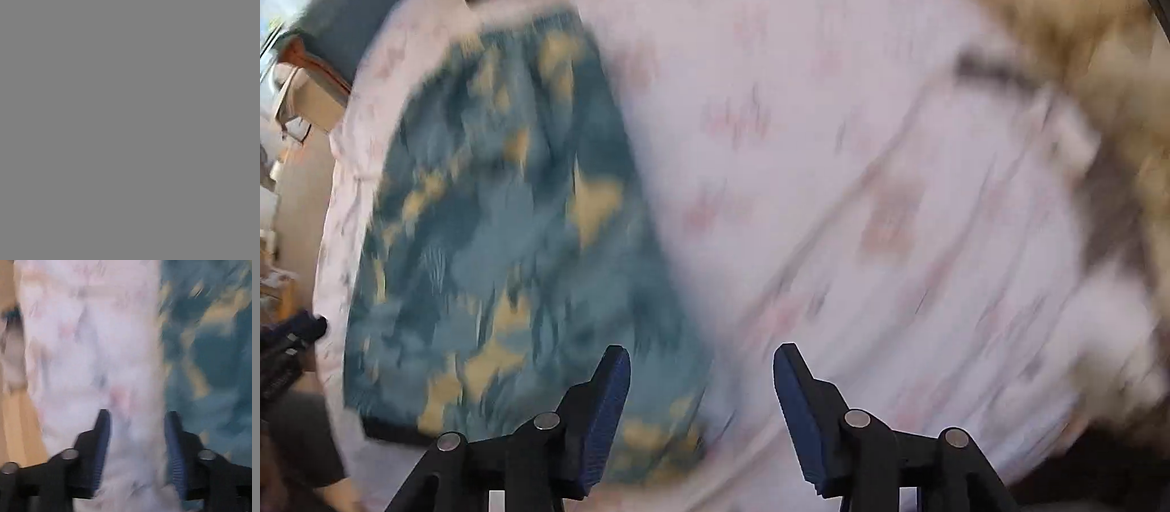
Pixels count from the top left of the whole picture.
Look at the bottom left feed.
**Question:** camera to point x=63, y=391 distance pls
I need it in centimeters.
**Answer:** 21.5 cm

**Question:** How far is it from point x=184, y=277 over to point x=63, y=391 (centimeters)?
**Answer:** 19.4 cm

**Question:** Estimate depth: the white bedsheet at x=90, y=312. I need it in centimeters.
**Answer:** 23.9 cm

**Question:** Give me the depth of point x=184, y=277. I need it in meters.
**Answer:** 0.211 m

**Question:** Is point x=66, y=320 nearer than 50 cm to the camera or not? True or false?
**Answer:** true

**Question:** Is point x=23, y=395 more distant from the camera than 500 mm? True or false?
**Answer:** true

